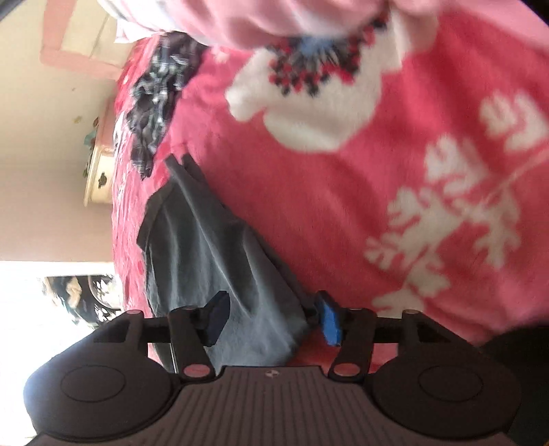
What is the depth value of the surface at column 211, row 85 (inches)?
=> Roughly 11.2 in from the viewpoint.
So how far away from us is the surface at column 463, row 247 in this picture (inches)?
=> Around 4.2 in.
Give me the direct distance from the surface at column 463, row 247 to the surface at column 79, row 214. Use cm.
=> 182.1 cm or so.
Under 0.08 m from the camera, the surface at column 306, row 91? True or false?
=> False.
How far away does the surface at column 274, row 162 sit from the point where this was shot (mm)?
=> It's roughly 202 mm from the lens.
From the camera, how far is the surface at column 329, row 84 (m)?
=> About 0.164 m from the camera.
